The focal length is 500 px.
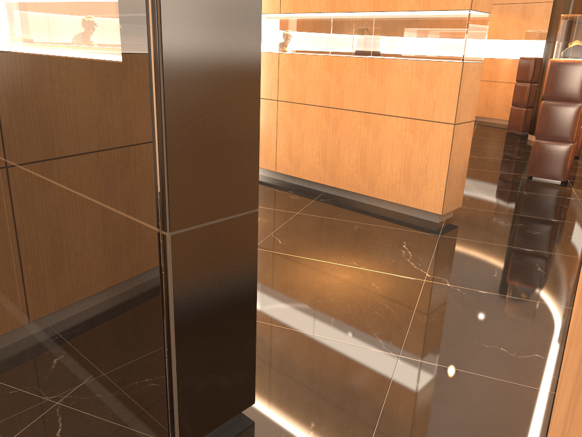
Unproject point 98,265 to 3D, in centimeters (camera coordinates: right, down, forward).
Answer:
(-55, 13, 144)

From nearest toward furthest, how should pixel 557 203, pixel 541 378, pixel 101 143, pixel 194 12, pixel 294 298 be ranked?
pixel 101 143
pixel 194 12
pixel 541 378
pixel 294 298
pixel 557 203

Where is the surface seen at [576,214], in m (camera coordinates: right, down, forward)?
(2.94, -0.04, 5.18)

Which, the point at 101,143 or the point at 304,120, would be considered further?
the point at 304,120

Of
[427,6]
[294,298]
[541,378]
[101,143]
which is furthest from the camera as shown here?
[427,6]

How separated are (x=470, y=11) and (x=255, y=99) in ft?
10.2

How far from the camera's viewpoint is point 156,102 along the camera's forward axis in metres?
1.50

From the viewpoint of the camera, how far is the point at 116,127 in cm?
139

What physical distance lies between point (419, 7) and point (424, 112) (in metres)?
0.90

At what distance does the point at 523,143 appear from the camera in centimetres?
931

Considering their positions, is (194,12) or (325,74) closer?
(194,12)

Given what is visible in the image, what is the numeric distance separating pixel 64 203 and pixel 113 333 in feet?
1.49

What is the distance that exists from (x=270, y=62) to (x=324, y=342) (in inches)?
151

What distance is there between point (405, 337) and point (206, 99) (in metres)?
1.85

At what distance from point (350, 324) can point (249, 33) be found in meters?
1.84

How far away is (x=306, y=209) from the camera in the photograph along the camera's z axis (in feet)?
16.4

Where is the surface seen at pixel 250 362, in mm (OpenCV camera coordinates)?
(-166, 596, 2084)

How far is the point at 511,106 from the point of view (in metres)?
11.5

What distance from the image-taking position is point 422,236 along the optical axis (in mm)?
4374

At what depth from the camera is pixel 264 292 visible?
10.8 feet

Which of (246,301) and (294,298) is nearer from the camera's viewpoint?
(246,301)

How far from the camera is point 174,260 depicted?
166 centimetres

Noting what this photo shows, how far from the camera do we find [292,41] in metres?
5.41
